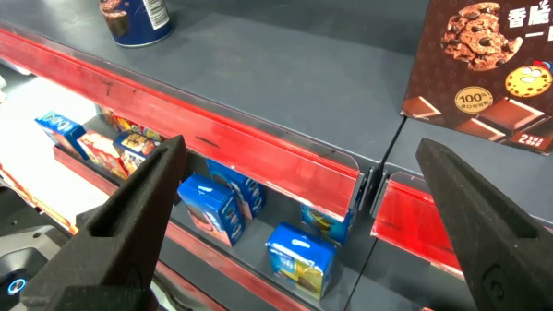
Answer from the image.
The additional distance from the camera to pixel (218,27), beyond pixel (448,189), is 25 cm.
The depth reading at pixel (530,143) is 18 cm.
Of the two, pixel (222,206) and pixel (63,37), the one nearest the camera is pixel (63,37).
